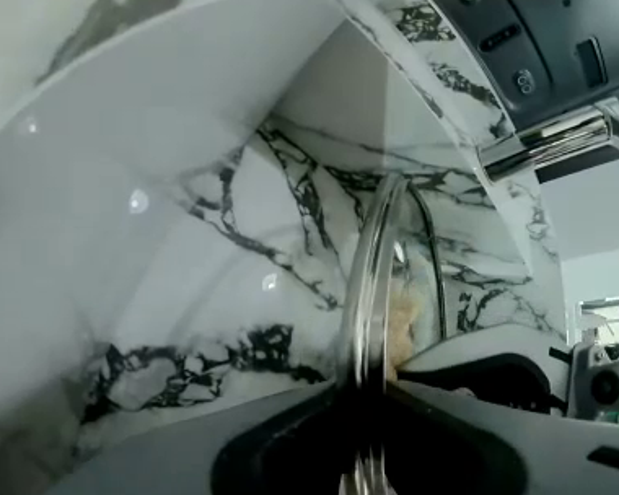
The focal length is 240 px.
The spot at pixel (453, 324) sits 349 millimetres from the camera.
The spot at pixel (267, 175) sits 234 millimetres from the camera.
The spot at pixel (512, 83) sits 378 millimetres from the camera.
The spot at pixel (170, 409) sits 141 millimetres from the camera.
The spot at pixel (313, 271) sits 233 millimetres from the camera.
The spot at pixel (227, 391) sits 164 millimetres from the camera.
